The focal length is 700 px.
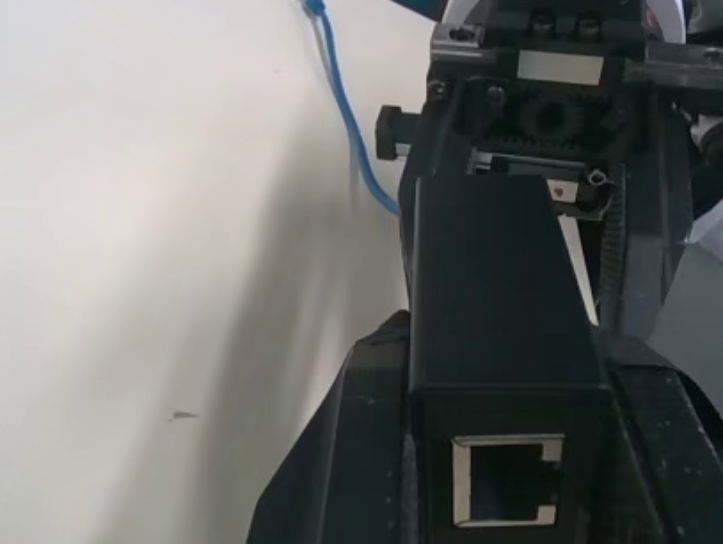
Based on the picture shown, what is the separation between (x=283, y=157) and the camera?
1.141ft

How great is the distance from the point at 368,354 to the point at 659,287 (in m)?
0.074

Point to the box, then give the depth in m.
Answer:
(492, 278), 0.082 m

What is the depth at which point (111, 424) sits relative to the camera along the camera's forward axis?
0.659ft

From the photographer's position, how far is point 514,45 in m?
0.148

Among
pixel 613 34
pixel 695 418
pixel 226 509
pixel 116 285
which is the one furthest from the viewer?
pixel 116 285

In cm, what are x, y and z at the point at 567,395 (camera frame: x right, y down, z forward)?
(2.0, 1.2, 6.5)

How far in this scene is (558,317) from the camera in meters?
0.074

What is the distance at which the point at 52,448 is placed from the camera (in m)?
0.189

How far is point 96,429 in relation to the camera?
0.198m

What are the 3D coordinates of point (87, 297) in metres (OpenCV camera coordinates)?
(-0.087, 0.008, 0.233)

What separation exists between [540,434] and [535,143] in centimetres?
10.8

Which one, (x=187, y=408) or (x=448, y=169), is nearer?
(x=448, y=169)

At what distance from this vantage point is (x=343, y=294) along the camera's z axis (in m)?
0.285

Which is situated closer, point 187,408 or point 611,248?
point 611,248

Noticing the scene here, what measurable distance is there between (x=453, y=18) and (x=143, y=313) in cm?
13.5

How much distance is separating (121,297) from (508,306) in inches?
7.38

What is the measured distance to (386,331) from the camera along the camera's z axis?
8.7cm
